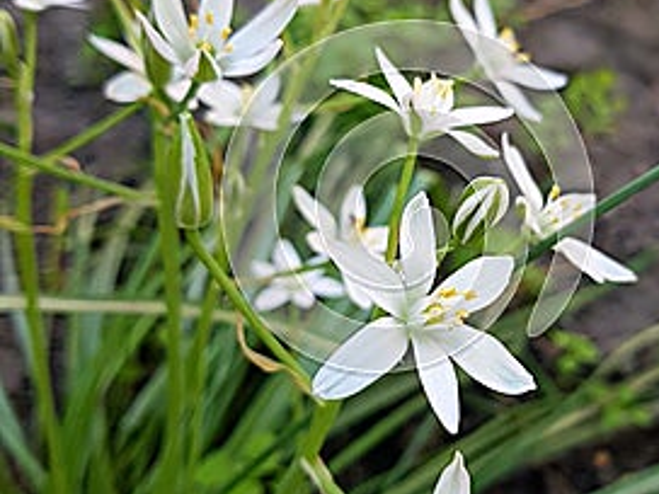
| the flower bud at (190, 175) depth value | 30 centimetres. |
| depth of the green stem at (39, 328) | 38 centimetres. |
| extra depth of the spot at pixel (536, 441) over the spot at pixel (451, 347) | 19 centimetres. |
